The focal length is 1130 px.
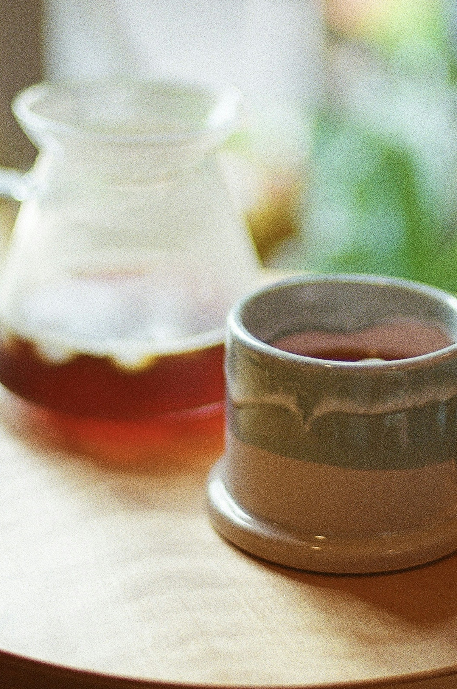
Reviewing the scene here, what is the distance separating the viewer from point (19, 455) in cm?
59

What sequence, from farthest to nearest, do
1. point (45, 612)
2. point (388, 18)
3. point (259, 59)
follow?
point (259, 59) > point (388, 18) > point (45, 612)

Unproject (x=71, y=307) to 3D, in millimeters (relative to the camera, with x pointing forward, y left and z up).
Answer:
(643, 88, 21)

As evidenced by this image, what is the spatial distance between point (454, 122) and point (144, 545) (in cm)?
153

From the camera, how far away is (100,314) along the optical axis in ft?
2.10

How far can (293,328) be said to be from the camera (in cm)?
56

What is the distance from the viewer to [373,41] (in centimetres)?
204

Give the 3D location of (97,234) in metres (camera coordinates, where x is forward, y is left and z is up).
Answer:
(0.64, 0.07, 0.06)

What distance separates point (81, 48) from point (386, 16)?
0.54 meters

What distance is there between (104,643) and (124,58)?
154cm

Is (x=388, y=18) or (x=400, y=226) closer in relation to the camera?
(x=400, y=226)

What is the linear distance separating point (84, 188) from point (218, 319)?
0.10 meters

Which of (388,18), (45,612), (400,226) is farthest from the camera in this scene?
(388,18)

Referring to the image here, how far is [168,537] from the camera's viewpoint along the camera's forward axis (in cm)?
52

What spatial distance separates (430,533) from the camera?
0.49 m

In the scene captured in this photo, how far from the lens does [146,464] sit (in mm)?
587

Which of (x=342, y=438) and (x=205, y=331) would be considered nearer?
(x=342, y=438)

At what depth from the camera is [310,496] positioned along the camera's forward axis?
0.48m

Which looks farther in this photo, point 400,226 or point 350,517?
point 400,226

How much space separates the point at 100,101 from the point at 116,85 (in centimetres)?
1

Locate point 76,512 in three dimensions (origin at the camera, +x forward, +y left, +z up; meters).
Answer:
(0.54, 0.07, -0.08)

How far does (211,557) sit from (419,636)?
103 millimetres

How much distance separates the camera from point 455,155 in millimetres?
1746
